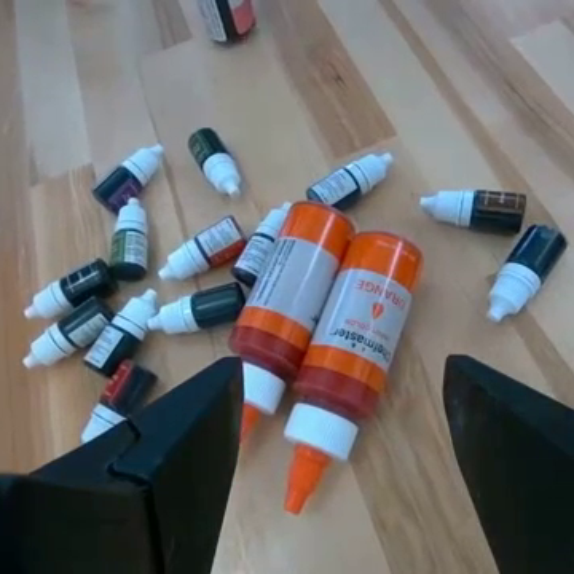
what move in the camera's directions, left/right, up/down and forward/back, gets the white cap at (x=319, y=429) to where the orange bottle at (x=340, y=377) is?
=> 0.8 cm right, 1.9 cm up, 0.4 cm forward
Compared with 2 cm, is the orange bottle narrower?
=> No
